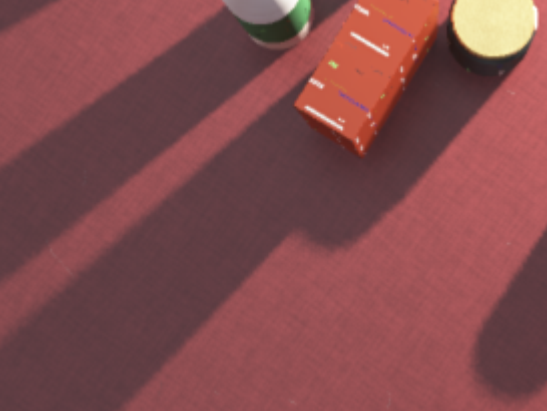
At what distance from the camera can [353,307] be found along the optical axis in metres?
1.405

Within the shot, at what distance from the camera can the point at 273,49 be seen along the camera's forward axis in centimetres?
142.6

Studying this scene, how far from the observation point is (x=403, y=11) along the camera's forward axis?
3.989 feet

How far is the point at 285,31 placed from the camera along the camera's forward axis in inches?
52.62

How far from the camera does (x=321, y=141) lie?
1417 millimetres

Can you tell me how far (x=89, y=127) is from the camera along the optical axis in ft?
4.741

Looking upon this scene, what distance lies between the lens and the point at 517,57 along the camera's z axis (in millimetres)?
1311
